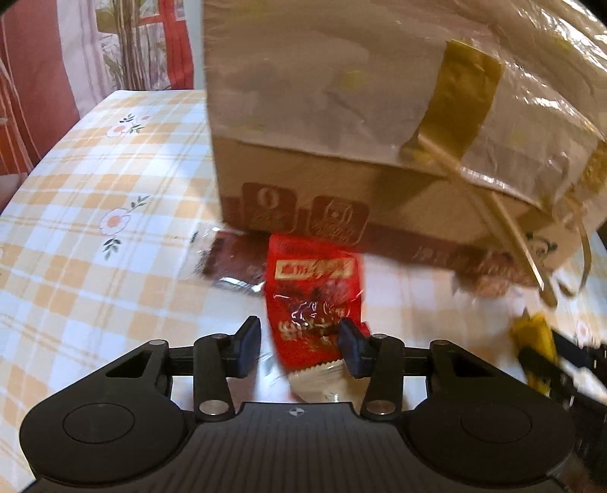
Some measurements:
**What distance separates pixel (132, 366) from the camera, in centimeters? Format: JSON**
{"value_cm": 7.8}

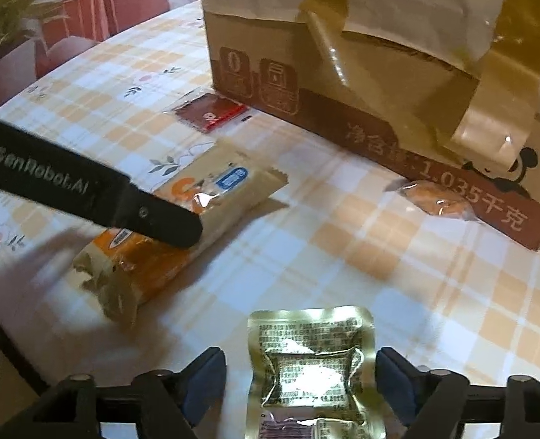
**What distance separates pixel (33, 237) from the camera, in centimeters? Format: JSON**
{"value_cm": 22.5}

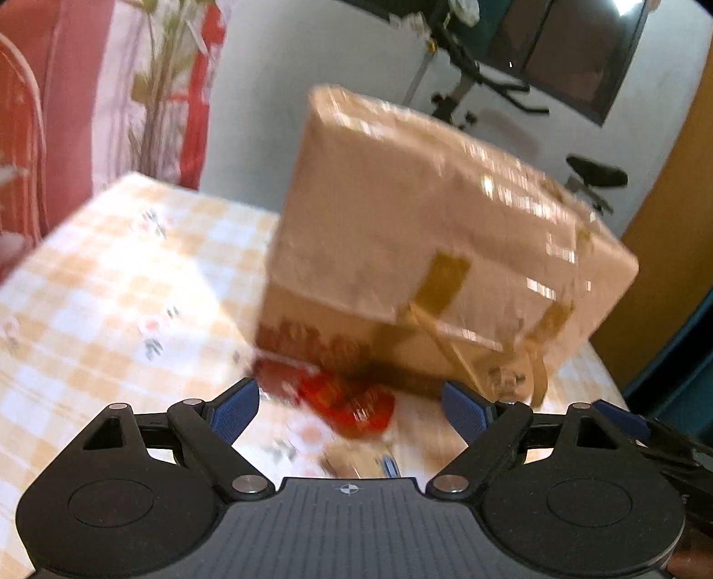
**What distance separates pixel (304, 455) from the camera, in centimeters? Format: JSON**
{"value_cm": 23.9}

